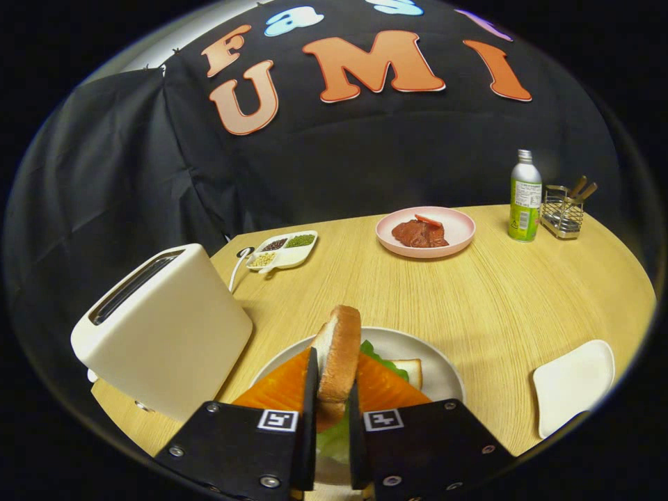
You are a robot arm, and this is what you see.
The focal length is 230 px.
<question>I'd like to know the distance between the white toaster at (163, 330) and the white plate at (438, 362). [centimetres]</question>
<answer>Approximately 26.2 centimetres.</answer>
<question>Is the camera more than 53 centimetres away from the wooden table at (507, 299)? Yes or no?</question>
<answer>No.</answer>
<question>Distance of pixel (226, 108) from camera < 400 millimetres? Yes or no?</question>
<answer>No.</answer>
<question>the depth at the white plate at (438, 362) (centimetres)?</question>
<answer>Approximately 17.8 centimetres.</answer>
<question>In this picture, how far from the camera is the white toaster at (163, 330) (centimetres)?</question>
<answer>Approximately 15.4 centimetres.</answer>
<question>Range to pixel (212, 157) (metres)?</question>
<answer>Approximately 0.825 metres.</answer>
